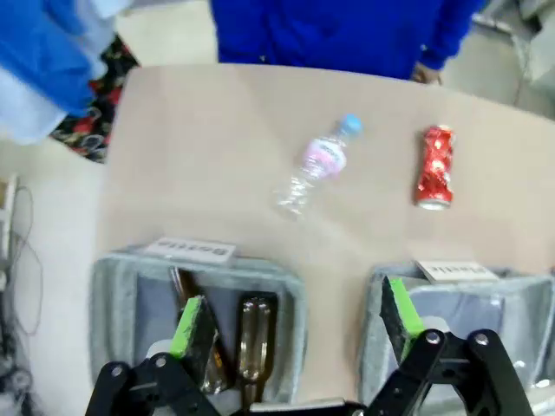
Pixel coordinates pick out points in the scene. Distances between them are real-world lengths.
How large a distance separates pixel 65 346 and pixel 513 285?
68.45 inches

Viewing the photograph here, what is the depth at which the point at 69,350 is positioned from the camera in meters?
1.22

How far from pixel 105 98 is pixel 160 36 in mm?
1226

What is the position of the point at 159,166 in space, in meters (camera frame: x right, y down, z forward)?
(-0.183, -0.071, 0.461)

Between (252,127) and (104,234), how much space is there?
11.36 inches

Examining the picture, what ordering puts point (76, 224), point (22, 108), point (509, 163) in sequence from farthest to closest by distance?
point (76, 224)
point (509, 163)
point (22, 108)

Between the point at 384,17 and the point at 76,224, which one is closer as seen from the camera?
the point at 384,17

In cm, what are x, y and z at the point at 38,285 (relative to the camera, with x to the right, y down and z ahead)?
(-123.4, 37.6, 125.8)

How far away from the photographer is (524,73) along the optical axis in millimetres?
1503

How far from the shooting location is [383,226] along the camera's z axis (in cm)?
44.4

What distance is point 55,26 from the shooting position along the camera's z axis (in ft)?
1.09

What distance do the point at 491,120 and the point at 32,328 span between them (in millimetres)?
2020

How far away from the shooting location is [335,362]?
41.9 cm

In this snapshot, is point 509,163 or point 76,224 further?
point 76,224

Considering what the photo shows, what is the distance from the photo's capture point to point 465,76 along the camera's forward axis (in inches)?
59.84

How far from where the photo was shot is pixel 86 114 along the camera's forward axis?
0.53 m

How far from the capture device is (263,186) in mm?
454

